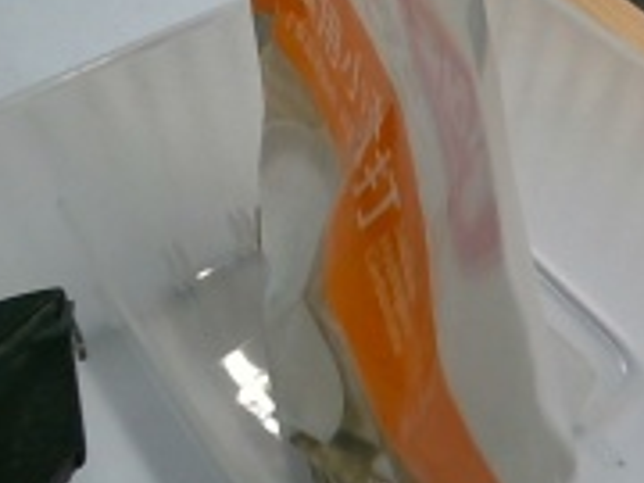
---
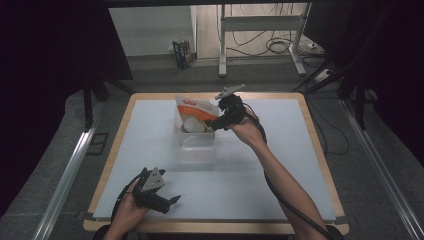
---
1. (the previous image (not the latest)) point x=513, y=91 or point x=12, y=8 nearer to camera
Point x=513, y=91.
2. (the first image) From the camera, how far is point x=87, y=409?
24.7 cm.
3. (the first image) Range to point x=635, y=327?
24.7 cm.
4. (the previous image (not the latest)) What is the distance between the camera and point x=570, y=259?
26.0 cm.
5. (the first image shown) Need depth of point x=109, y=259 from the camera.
24.7 cm.
